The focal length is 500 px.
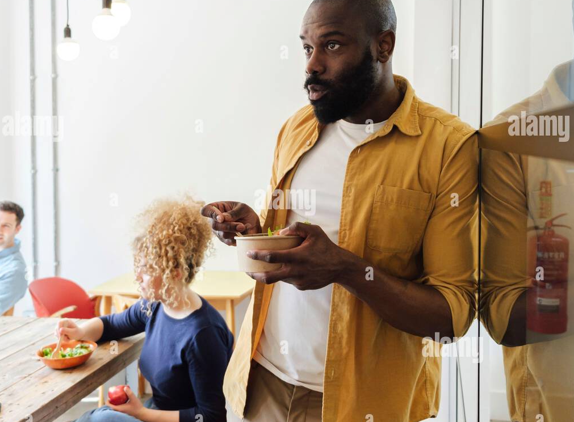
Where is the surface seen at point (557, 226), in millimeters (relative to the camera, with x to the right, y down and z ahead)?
(305, 17, 562)

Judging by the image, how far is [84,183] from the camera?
12.2 ft

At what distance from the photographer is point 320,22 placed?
98 centimetres

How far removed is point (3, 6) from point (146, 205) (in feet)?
5.99

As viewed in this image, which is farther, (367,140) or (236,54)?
(236,54)

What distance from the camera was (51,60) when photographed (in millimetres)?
3718

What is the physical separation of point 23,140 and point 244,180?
1.74 m

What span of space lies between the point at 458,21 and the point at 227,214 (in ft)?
5.20

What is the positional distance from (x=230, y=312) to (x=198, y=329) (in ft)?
4.02

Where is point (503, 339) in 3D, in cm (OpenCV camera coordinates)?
(36, 21, 82)

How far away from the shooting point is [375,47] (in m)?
1.01

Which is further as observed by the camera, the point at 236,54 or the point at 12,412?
the point at 236,54

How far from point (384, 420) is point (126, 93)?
127 inches

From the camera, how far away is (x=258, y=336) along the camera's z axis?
3.63ft

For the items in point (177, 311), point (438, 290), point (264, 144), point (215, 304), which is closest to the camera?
point (438, 290)

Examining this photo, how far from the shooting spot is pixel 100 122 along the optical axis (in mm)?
3674

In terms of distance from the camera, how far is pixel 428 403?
3.62 ft

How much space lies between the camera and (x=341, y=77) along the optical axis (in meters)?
1.00

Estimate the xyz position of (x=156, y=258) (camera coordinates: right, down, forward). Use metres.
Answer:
(-0.45, 0.17, 1.72)

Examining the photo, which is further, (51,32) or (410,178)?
(51,32)

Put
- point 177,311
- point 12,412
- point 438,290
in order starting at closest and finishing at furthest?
point 438,290
point 12,412
point 177,311

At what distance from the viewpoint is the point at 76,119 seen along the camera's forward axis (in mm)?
3701

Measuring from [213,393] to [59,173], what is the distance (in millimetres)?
2795
